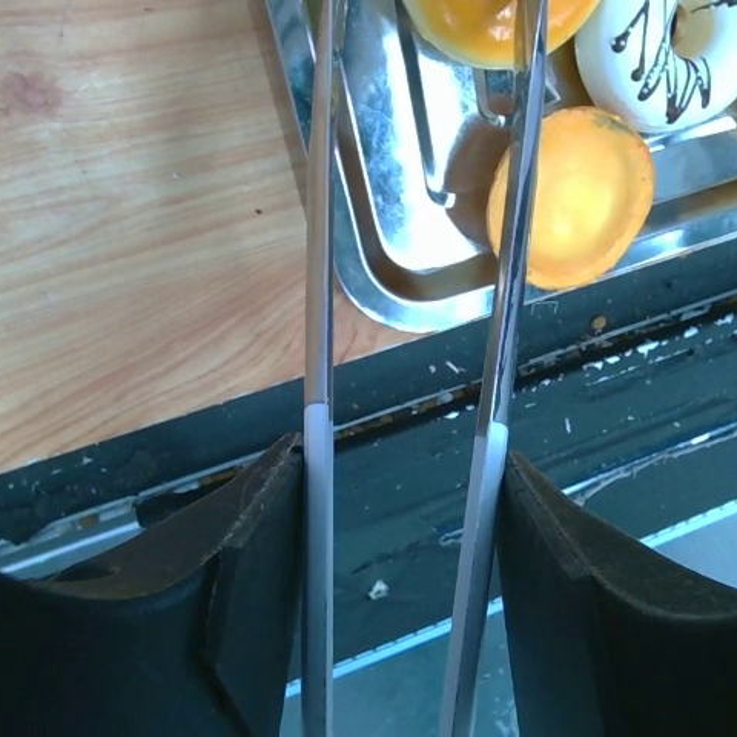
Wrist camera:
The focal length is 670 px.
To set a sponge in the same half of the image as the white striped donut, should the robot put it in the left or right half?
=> Right.
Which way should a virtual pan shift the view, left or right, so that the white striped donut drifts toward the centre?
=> Right.
